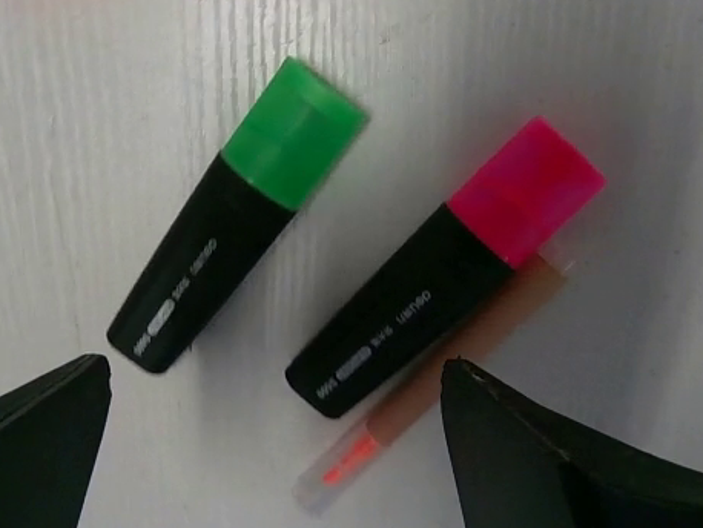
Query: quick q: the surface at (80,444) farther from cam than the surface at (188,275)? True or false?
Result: false
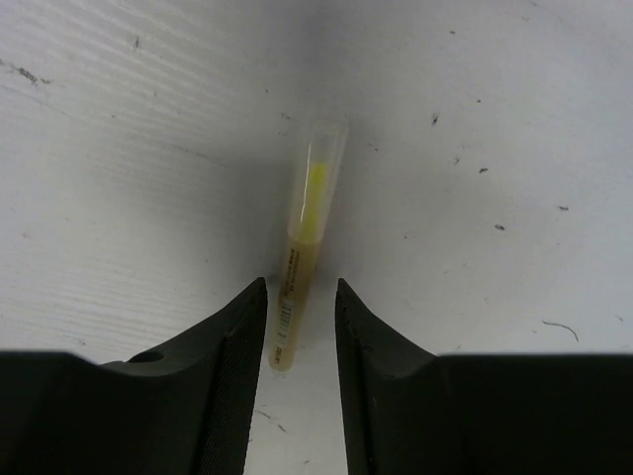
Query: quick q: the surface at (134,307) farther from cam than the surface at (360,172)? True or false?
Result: true
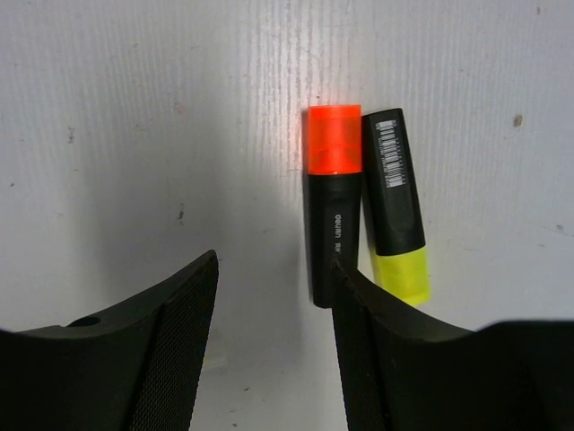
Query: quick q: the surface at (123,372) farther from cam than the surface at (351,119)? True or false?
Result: false
